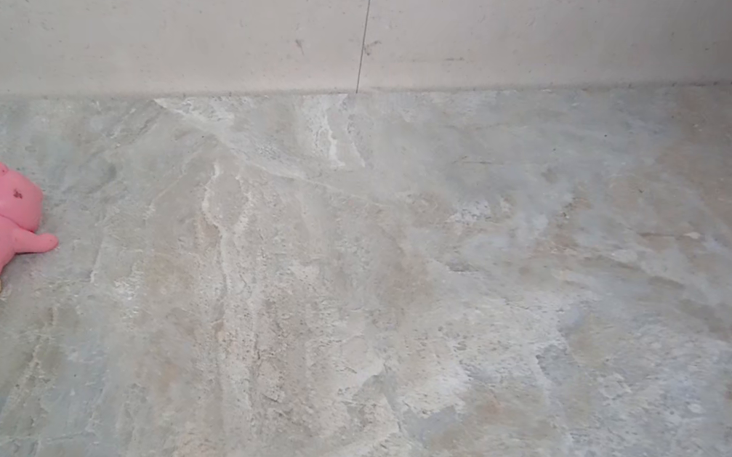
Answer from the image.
Which one's further back, the surface at (431, 193) or the surface at (215, 389)?
[1] the surface at (431, 193) [2] the surface at (215, 389)
Answer: 1
Which one's further back, the surface at (382, 386) or the surface at (107, 147)?
[1] the surface at (382, 386) [2] the surface at (107, 147)
Answer: 2
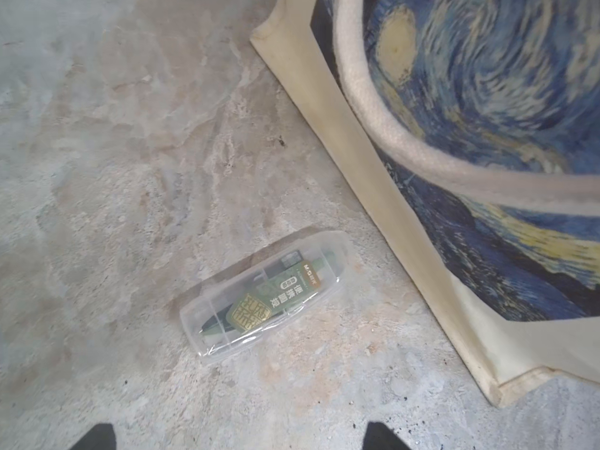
Which one's further back, the surface at (471, 168) or the surface at (413, 120)?
[1] the surface at (413, 120) [2] the surface at (471, 168)
Answer: 1
Which one's further back, the surface at (51, 231) or the surface at (391, 19)?
[1] the surface at (391, 19) [2] the surface at (51, 231)
Answer: 2
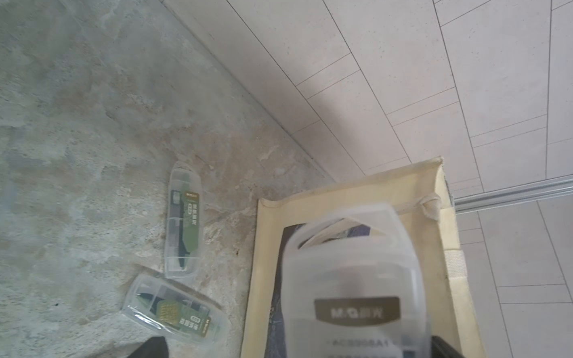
Which one's further back, the surface at (173, 315) or the surface at (276, 161)?
[1] the surface at (173, 315) [2] the surface at (276, 161)
Answer: 2
Which one's further back, the surface at (216, 182) or the surface at (15, 75)?
[1] the surface at (15, 75) [2] the surface at (216, 182)
Answer: 2
